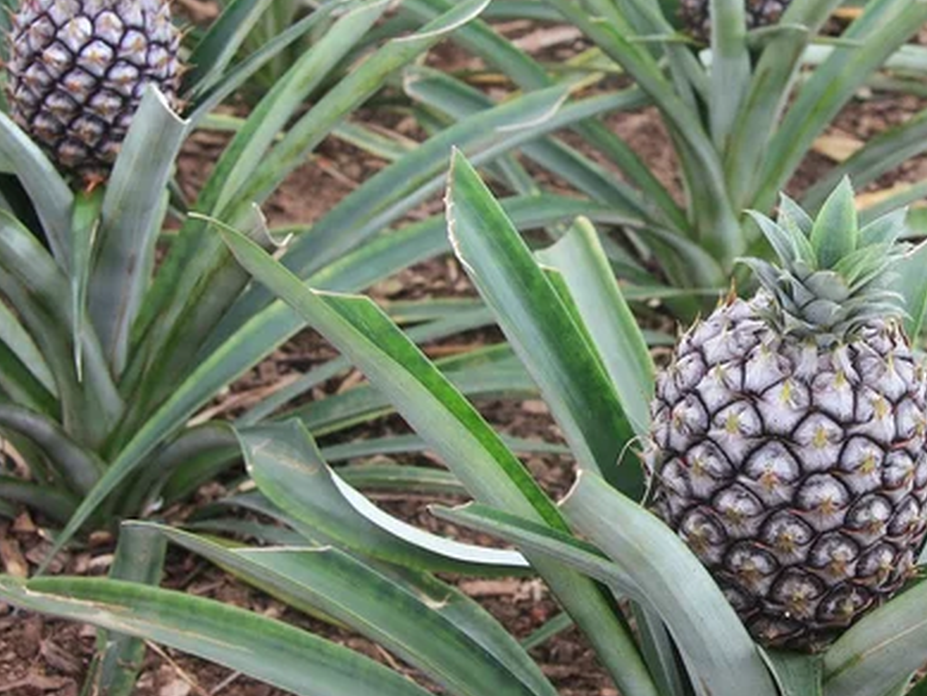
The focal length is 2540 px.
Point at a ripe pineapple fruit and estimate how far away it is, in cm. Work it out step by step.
Pixel: (801, 432)
Endpoints: (782, 647), (844, 184)
Size in the image = √((844 − 782)² + (647 − 184)²) = 467 px
Real size ≈ 21.0 cm
Distance from the camera = focal length × real size / size in the image = 2540 × 21.0 / 467 = 114.2 cm
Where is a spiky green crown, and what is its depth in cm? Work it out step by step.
Pixel: (830, 270)
Endpoints: (766, 320), (901, 210)
Size in the image = √((901 − 766)² + (320 − 210)²) = 174 px
Real size ≈ 7.7 cm
Distance from the camera = focal length × real size / size in the image = 2540 × 7.7 / 174 = 112.4 cm
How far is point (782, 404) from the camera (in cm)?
112.9
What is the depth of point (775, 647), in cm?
120.7
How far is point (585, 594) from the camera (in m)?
1.222
